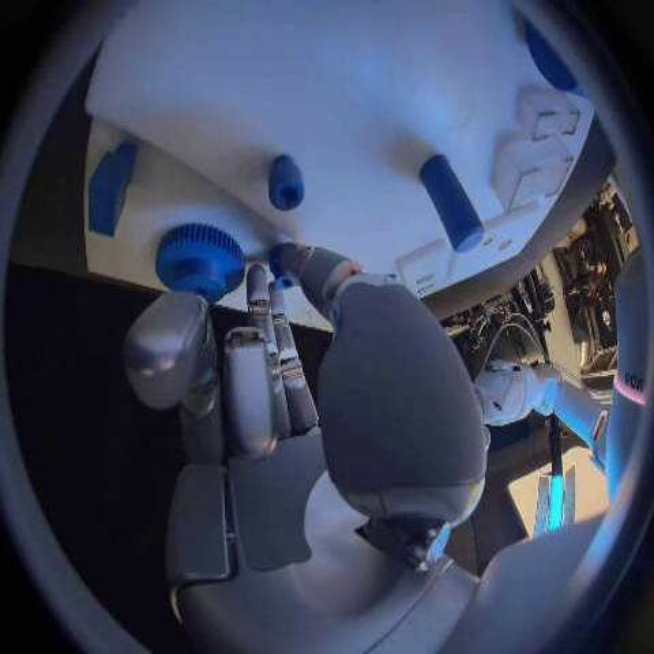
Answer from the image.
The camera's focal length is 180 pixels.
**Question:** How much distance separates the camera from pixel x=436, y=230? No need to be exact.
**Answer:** 13 centimeters.

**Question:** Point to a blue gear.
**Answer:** x=199, y=258

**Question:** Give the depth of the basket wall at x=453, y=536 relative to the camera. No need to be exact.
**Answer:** I can't see the basket wall here.

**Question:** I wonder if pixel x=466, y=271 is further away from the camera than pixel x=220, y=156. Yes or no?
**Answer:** Yes.

